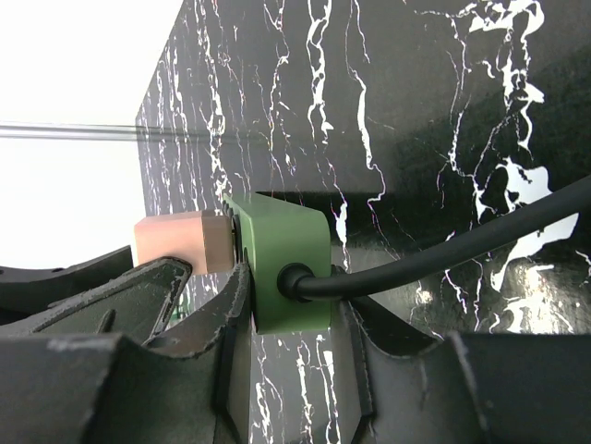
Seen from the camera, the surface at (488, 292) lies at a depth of 16.8cm.
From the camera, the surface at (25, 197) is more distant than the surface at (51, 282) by 59.1cm.
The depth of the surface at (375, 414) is 6.2cm.
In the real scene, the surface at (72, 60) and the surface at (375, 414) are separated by 73.1cm, point to point.
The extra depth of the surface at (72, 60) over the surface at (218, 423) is 53.1cm.
